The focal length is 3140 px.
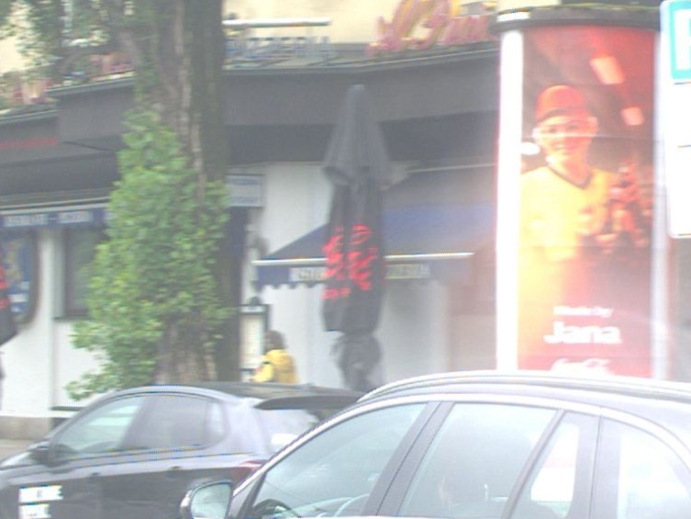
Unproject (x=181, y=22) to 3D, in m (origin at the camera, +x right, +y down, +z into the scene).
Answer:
(-1.49, -2.14, 28.81)

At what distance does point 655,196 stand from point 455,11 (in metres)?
11.2

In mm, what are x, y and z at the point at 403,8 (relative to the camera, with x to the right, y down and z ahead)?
(684, -2942, 37226)

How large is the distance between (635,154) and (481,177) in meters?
11.8

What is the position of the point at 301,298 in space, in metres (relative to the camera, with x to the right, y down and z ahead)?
(-0.53, 0.46, 37.49)

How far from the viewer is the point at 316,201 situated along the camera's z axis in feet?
123

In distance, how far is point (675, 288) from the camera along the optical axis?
24231 millimetres

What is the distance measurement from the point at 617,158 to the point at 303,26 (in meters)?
12.5

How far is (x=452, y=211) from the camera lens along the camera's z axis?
34.8m

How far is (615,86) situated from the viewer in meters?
24.2

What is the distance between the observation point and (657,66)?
24.2 meters

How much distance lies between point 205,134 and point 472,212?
599 centimetres

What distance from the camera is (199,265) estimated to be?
28.9m

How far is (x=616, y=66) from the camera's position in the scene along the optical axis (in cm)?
2413

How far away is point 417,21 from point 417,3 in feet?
4.99

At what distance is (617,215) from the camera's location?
24068 millimetres

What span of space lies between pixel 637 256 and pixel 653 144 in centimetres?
87

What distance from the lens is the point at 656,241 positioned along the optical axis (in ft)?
79.2
